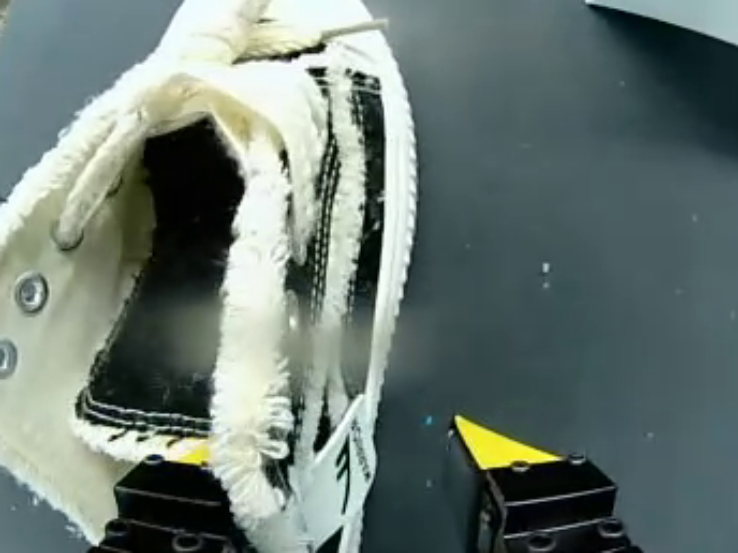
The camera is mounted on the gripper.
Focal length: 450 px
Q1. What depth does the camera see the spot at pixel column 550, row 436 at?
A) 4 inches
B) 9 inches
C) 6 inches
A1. C

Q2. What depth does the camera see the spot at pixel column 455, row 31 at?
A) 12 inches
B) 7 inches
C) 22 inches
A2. B

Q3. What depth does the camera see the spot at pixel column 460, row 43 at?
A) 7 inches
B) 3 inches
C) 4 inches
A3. A

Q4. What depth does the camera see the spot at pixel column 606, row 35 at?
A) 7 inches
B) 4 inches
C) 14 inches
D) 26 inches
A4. A

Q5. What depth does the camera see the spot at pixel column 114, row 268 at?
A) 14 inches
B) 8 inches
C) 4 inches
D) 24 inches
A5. C

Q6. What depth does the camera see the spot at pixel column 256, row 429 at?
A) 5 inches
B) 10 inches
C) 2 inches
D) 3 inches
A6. D

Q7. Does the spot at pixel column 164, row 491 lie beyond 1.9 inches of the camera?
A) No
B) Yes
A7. B

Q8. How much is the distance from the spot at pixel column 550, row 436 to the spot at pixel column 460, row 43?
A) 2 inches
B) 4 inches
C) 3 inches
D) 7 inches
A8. D

